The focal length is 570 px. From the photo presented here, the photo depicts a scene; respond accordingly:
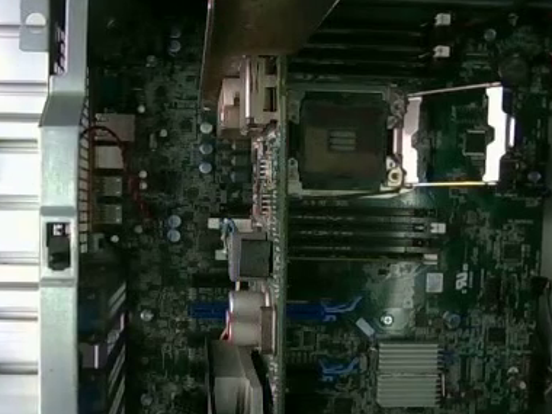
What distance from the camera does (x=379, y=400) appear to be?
15.62 inches

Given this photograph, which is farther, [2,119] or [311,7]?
[2,119]

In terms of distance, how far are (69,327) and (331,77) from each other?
25.0 centimetres

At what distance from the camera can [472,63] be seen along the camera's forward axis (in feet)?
1.358

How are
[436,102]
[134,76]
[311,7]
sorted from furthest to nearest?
[436,102] → [134,76] → [311,7]

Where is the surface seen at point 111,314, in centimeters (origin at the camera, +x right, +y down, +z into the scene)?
(-8.8, 5.8, 29.6)

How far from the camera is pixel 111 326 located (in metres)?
0.297

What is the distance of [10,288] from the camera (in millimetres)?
383

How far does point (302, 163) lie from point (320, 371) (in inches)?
5.59

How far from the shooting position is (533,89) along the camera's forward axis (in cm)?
42.1

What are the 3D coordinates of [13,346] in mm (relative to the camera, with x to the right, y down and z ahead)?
(-187, 99, 383)

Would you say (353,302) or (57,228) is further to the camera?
(353,302)

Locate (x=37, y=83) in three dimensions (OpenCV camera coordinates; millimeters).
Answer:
(-166, -87, 387)

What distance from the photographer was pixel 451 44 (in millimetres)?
406

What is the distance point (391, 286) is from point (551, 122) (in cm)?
15.9

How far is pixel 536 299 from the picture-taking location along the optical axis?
41.9 cm

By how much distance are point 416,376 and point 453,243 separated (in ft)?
0.314

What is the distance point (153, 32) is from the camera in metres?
0.382

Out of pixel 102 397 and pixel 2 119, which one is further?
pixel 2 119

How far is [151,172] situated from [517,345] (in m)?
0.282

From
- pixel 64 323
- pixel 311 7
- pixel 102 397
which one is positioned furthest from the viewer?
pixel 102 397

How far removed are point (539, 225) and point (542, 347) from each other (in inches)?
3.40

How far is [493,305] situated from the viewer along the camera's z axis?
414mm
